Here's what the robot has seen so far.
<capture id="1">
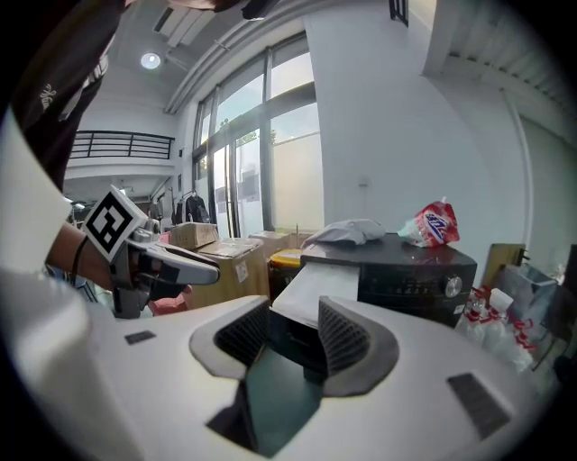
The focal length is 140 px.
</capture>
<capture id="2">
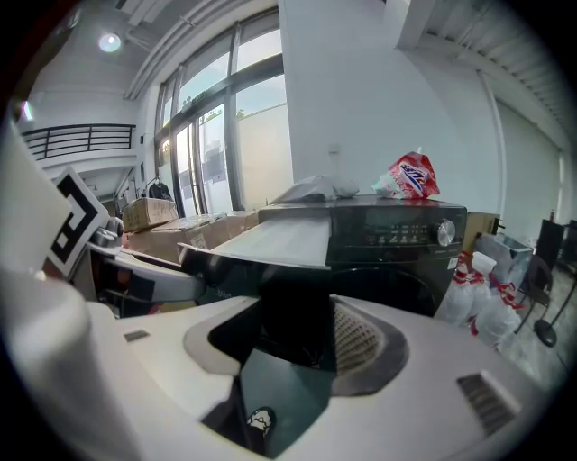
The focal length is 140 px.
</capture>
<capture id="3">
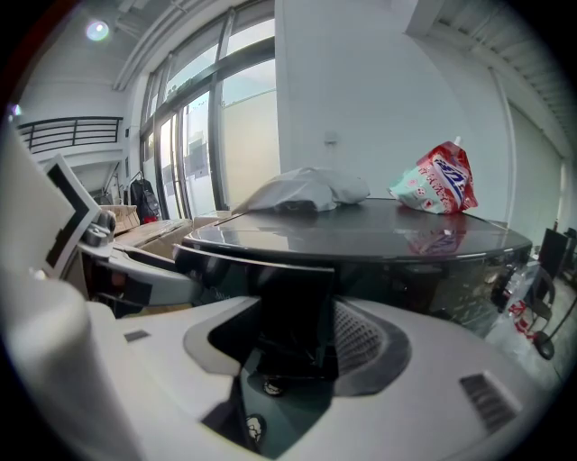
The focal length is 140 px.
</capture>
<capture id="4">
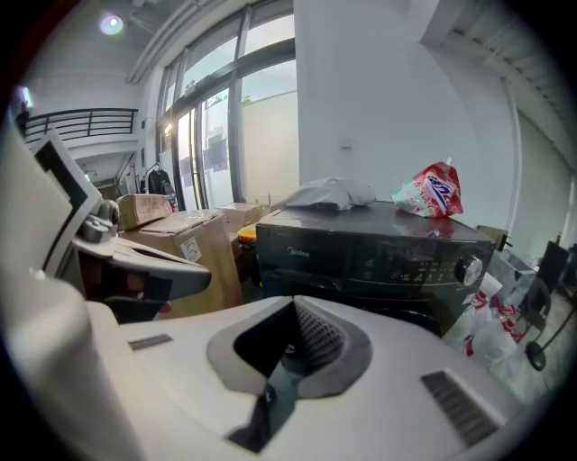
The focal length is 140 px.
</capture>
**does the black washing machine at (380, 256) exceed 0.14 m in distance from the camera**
Yes

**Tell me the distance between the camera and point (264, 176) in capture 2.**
The range from the camera to point (264, 176) in capture 2 is 1.57 m.

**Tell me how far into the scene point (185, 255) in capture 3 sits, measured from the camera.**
From the look of it, point (185, 255) in capture 3 is 0.13 m from the camera.

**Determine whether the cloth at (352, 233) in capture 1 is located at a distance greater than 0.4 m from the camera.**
Yes

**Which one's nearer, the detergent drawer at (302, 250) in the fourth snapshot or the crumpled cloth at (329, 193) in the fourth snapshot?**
Out of the detergent drawer at (302, 250) in the fourth snapshot and the crumpled cloth at (329, 193) in the fourth snapshot, closest to the camera is the detergent drawer.

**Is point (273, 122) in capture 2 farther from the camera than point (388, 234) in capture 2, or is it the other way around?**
Checking point (273, 122) in capture 2 against point (388, 234) in capture 2, the farther from the camera turns out to be point (273, 122) in capture 2.

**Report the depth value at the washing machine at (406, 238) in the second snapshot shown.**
From the lens, the washing machine at (406, 238) in the second snapshot shown is about 0.26 m away.

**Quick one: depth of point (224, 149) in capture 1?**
From the lens, point (224, 149) in capture 1 is about 2.27 m away.

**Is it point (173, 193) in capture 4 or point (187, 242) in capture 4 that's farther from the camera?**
From the camera's viewpoint, the farther of point (173, 193) in capture 4 and point (187, 242) in capture 4 is point (173, 193) in capture 4.

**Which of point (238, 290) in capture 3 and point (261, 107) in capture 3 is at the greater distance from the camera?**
Between point (238, 290) in capture 3 and point (261, 107) in capture 3, the greater distance from the camera belongs to point (261, 107) in capture 3.

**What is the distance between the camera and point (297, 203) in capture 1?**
Point (297, 203) in capture 1 lies at roughly 1.74 m from the camera.

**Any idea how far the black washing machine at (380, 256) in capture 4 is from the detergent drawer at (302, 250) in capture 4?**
The black washing machine at (380, 256) in capture 4 and the detergent drawer at (302, 250) in capture 4 sit about 0.14 m from each other.

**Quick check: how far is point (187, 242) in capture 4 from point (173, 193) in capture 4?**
Taking depth into account, point (187, 242) in capture 4 and point (173, 193) in capture 4 are 2.33 m apart.

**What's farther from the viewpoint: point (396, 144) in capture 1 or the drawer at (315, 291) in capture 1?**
Of point (396, 144) in capture 1 and the drawer at (315, 291) in capture 1, the one farther from the camera is point (396, 144) in capture 1.

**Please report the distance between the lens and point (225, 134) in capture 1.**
The camera sees point (225, 134) in capture 1 at a depth of 2.14 m.

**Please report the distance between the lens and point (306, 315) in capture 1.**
Point (306, 315) in capture 1 has a depth from the camera of 0.23 m.

